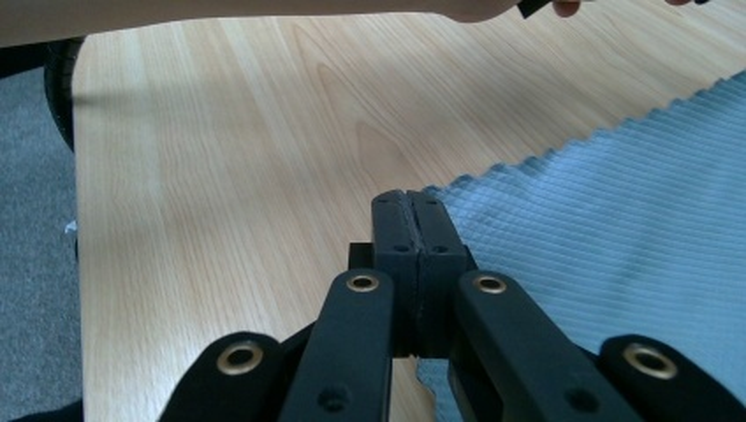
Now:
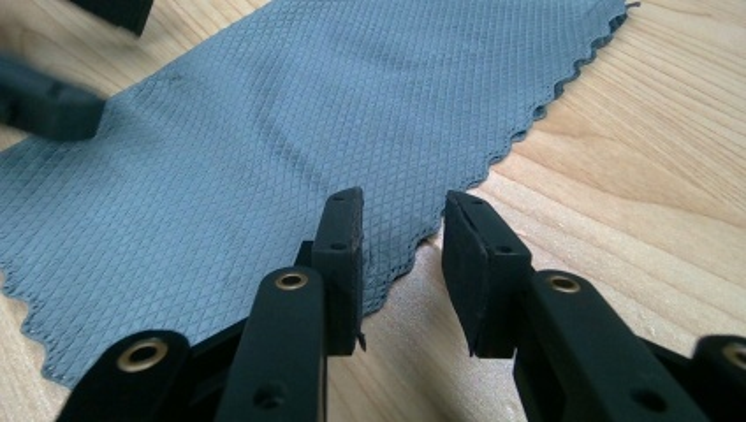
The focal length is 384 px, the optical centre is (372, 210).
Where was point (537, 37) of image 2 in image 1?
out of view
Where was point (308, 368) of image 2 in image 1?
on the gripper
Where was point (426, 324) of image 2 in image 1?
out of view
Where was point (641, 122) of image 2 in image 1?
out of view
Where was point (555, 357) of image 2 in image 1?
on the gripper
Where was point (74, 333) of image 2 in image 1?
out of view
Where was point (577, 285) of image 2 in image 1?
on the gripper
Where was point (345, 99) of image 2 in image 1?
out of view
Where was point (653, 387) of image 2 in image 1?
on the gripper
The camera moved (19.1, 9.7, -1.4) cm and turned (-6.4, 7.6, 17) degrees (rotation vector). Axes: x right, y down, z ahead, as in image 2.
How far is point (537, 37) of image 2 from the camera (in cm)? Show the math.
Match in image 1: out of view, so can't triangulate
Depth by eye: about 16.1 cm
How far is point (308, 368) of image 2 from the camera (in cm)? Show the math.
Match in image 1: it moves with the camera, so can't triangulate
Depth by eye: about 5.0 cm
